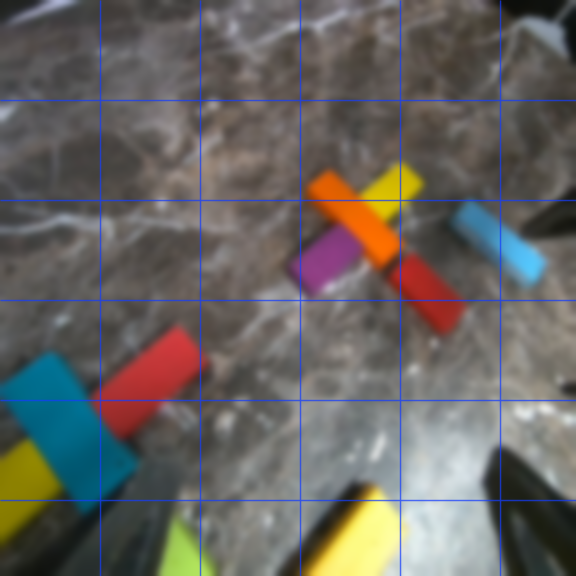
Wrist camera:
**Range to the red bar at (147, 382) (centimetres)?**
~19.3 centimeters.

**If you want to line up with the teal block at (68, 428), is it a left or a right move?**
Left.

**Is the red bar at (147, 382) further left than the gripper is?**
Yep.

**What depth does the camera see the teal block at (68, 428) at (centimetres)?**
~17.6 centimeters.

